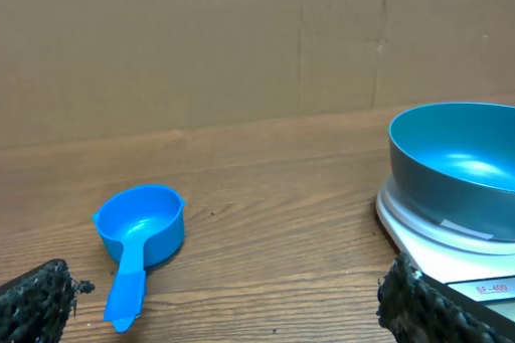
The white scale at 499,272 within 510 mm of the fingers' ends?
yep
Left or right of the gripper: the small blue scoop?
left
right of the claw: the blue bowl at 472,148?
yep
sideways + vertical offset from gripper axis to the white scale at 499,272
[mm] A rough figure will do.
right by 214 mm, down by 120 mm
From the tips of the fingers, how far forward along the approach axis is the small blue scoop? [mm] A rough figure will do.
232 mm
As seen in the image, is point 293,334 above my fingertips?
nope
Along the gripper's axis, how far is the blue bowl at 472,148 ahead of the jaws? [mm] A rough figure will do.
255 mm
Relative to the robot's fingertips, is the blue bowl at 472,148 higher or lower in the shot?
higher
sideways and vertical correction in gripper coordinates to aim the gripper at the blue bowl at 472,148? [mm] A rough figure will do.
right by 261 mm, down by 69 mm
